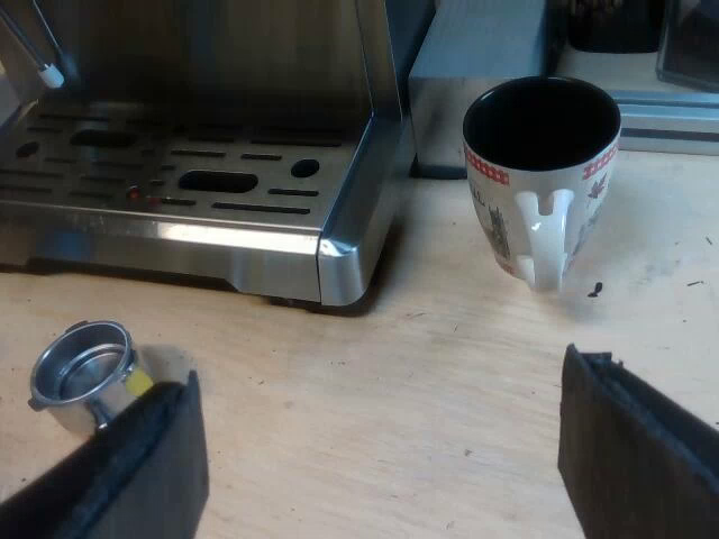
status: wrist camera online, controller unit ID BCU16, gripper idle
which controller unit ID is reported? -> The controller unit ID is BCU16.
Of the two, the drip tray seen at (281, 243) and the spot at pixel (571, 346), which is closest to the camera? -> The spot at pixel (571, 346).
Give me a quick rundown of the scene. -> A stainless steel espresso machine stands on a pale wood worktop, with a metal portafilter in front of it on the left and a patterned white mug to its right. Two dark gripper fingers reach in from the bottom corners, and neither is holding anything.
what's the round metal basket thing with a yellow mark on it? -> a portafilter
Would you say the spot at pixel (80, 43) or the spot at pixel (588, 140) is farther from the camera? -> The spot at pixel (80, 43).
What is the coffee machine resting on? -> It's sitting on a light wooden surface.
